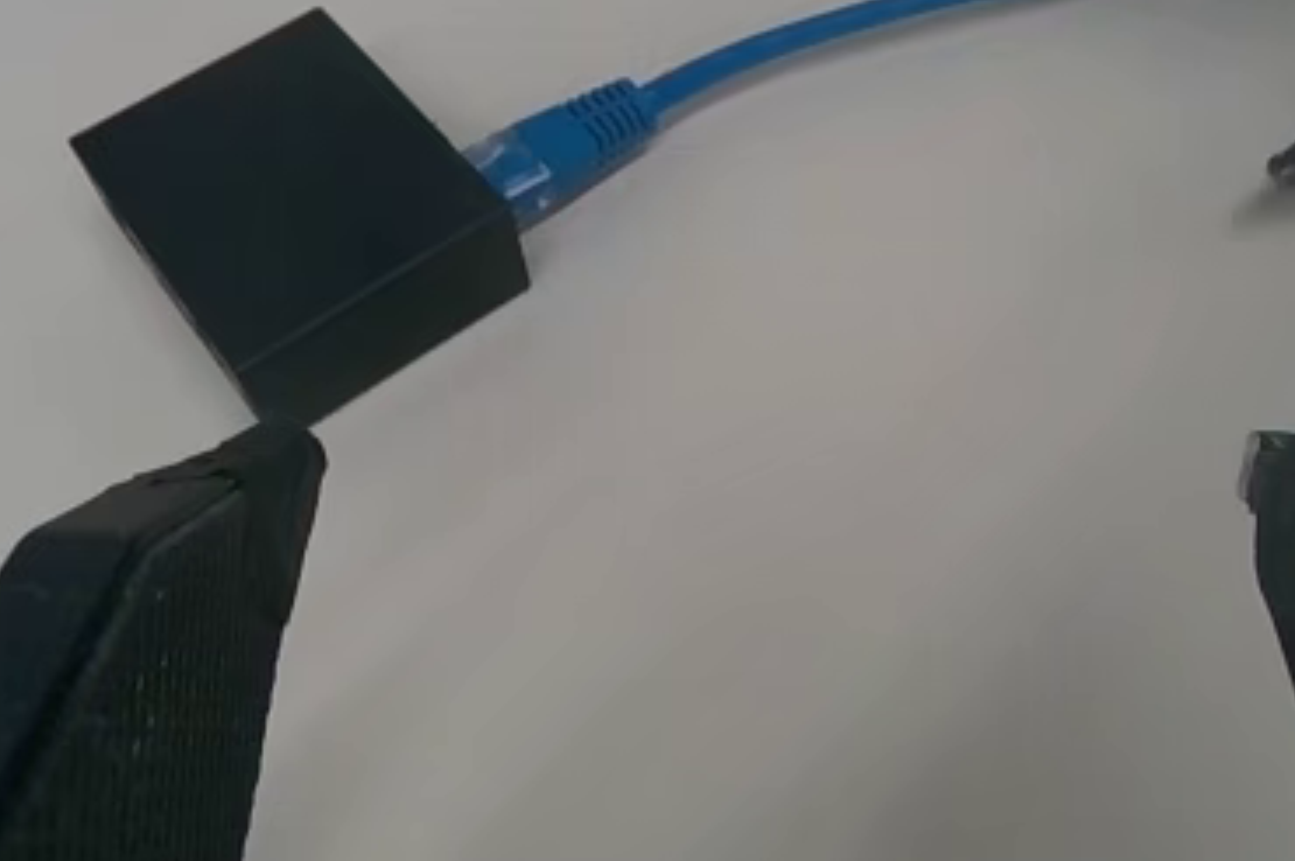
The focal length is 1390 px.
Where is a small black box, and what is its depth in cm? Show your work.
Pixel: (327, 239)
Endpoints: (173, 294), (433, 129)
Apparent size = √((433 − 173)² + (294 − 129)²) = 308 px
Physical size ≈ 4.6 cm
Distance = focal length × physical size / apparent size = 1390 × 4.6 / 308 = 20.8 cm
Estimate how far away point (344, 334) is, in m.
0.20
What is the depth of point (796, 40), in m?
0.23
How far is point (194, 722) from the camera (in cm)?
7.8
